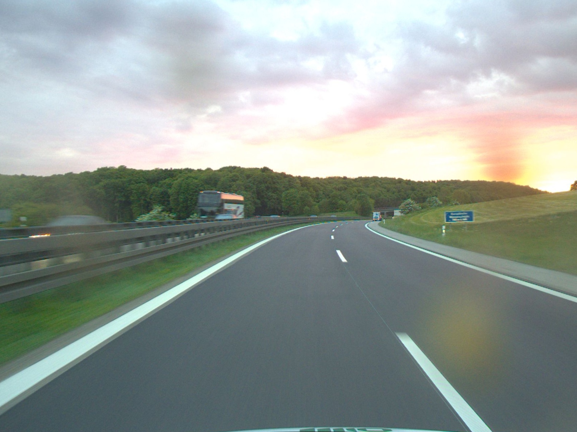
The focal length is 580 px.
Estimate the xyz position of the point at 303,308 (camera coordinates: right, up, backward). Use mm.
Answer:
(242, -1430, -9415)

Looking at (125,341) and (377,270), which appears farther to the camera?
(377,270)

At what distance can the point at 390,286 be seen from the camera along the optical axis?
1242 cm

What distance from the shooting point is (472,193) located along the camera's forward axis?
39.8m

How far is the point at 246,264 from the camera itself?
1719cm

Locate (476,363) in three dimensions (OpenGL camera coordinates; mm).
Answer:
(1933, -1451, -5920)

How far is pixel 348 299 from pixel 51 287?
488 centimetres

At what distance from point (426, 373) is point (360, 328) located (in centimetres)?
228

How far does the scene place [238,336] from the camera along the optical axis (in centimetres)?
734

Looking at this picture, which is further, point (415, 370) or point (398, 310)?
point (398, 310)

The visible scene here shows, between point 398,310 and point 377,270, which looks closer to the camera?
point 398,310

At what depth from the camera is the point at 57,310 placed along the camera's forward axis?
8478mm

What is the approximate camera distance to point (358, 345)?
22.4ft

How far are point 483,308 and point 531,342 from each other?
8.11 ft

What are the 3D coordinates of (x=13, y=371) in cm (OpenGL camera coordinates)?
(-259, -140, -562)

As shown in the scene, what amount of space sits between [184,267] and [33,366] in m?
9.54

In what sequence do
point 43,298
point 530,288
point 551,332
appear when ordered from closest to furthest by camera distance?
point 551,332, point 43,298, point 530,288

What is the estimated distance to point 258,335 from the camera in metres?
7.40

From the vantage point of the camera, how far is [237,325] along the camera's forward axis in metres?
7.95

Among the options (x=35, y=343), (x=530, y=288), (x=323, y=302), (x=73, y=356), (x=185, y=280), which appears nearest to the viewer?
(x=73, y=356)

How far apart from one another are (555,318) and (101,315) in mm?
6715

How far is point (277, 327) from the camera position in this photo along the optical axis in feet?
25.9

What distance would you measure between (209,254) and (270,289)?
8.10 metres
